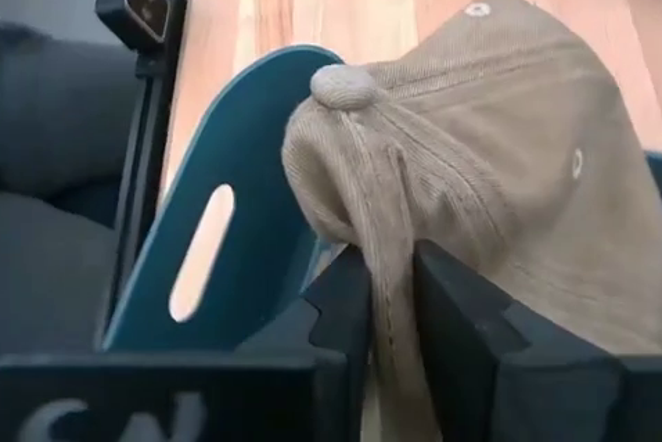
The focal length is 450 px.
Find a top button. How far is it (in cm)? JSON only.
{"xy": [342, 85], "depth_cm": 10.0}
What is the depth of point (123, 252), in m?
0.306
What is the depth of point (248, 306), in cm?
22.8
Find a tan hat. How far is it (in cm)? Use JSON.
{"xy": [506, 124], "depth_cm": 11.4}
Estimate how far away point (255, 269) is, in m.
0.230
